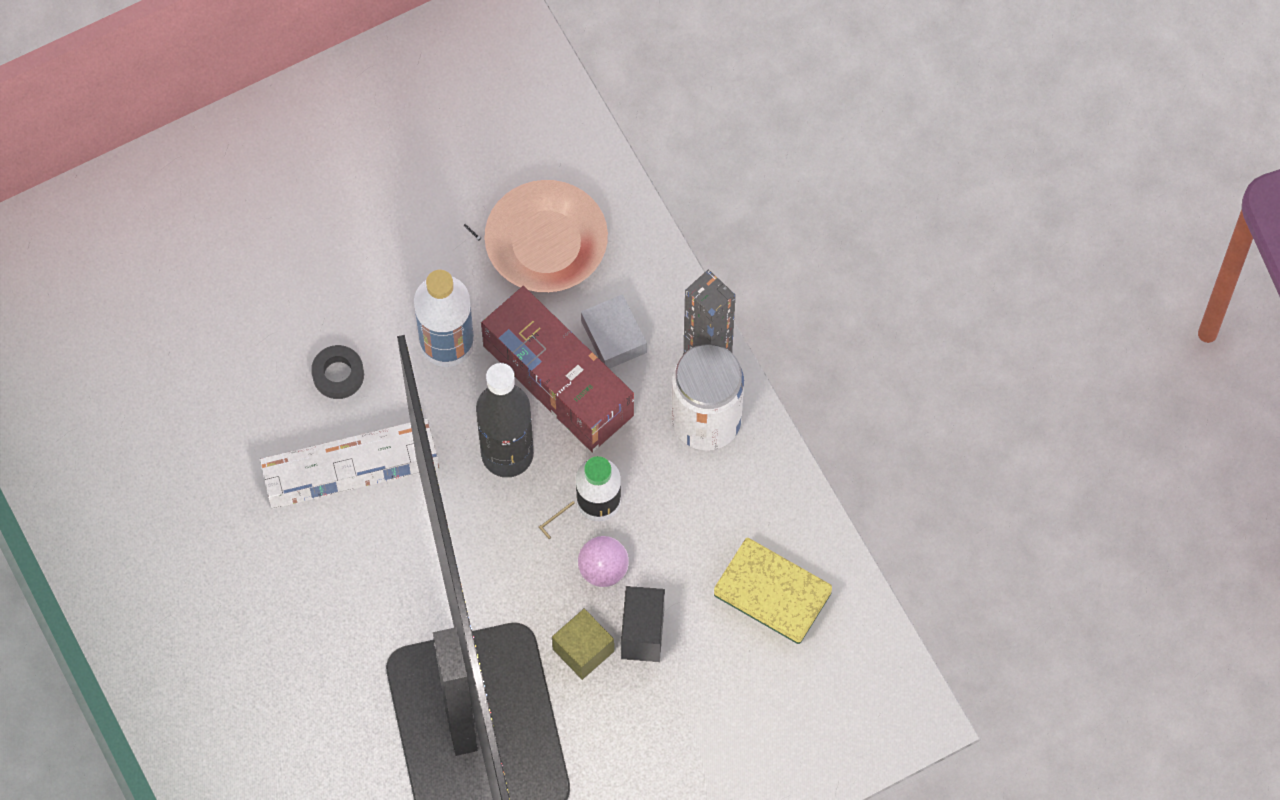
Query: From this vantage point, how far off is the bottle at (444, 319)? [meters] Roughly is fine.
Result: 4.2
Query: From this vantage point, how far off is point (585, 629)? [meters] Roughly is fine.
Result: 4.1
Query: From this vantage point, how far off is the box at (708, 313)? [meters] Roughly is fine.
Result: 4.1
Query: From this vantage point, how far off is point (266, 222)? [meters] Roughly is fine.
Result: 4.4
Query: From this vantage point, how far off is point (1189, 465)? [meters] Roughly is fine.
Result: 5.2
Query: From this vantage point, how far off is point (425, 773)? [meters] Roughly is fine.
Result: 4.1
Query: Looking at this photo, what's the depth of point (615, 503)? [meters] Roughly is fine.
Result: 4.2
